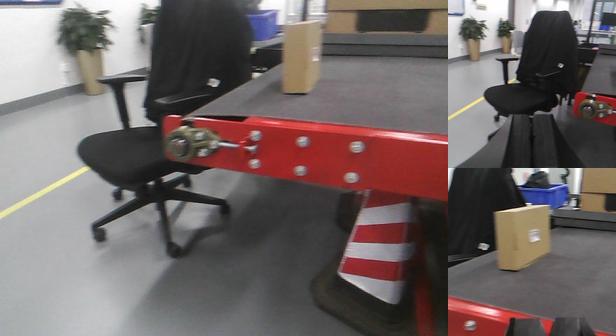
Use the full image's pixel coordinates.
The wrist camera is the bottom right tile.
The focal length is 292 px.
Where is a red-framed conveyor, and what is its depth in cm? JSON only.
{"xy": [543, 296], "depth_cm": 60.5}
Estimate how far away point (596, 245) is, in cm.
102.4
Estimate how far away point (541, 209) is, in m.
0.865
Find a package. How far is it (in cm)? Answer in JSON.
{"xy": [522, 237], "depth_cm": 78.0}
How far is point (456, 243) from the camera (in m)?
1.685
